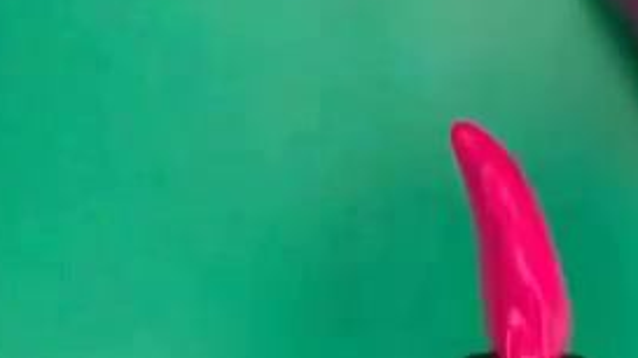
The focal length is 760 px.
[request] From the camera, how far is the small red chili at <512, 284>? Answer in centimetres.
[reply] approximately 9.8 cm
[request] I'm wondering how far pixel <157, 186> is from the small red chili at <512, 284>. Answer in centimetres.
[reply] approximately 7.2 cm
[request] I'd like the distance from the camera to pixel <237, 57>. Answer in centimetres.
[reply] approximately 14.2 cm
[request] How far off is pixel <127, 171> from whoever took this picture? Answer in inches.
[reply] approximately 5.8 in
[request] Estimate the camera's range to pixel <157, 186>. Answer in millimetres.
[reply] approximately 145 mm
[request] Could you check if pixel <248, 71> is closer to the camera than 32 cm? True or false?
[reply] true
